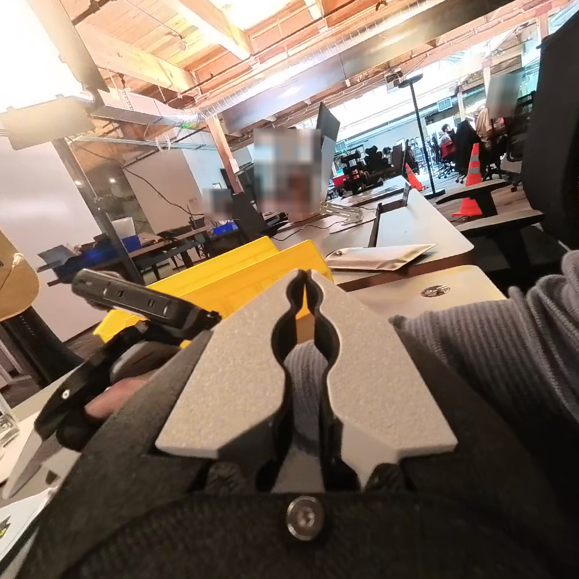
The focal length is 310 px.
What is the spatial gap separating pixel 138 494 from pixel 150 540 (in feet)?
0.037

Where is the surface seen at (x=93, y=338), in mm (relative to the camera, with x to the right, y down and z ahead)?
(-2542, 650, 4258)

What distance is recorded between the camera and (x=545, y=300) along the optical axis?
0.132m

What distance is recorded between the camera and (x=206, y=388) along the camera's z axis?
0.253ft

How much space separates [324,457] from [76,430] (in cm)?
17.3

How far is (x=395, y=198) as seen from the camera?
1.424 meters

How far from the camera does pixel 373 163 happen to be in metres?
3.571

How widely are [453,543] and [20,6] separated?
93.4cm

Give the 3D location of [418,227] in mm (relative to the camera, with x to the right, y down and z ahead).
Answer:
(305, -143, 722)

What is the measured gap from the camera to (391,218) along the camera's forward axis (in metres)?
0.961

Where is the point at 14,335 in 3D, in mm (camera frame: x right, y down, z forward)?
(-1744, 299, 2120)

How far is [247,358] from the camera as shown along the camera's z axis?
0.283 feet

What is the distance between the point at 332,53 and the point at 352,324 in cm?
631.0

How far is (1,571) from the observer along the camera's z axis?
218 mm

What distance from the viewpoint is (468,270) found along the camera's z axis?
413mm

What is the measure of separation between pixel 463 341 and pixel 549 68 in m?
1.141

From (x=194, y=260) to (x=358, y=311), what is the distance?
486.8cm

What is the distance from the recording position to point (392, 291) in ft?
1.447
